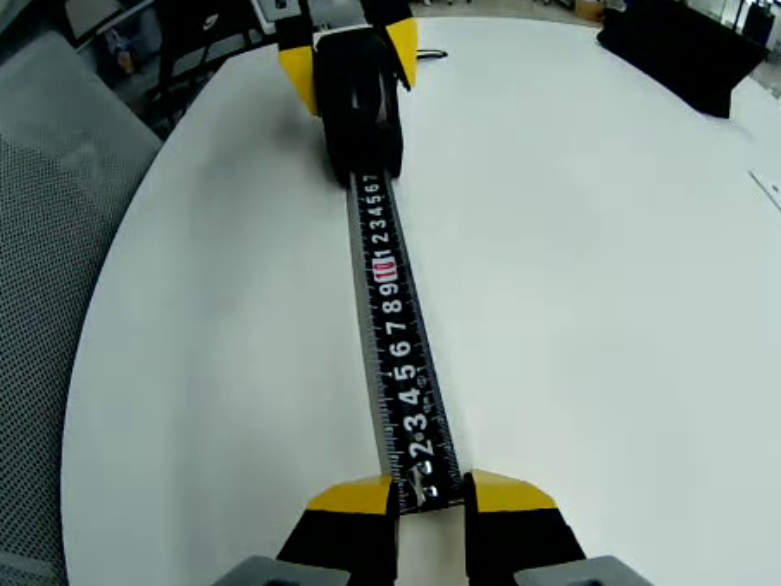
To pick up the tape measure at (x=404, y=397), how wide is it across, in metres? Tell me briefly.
The tape measure at (x=404, y=397): about 0.024m.
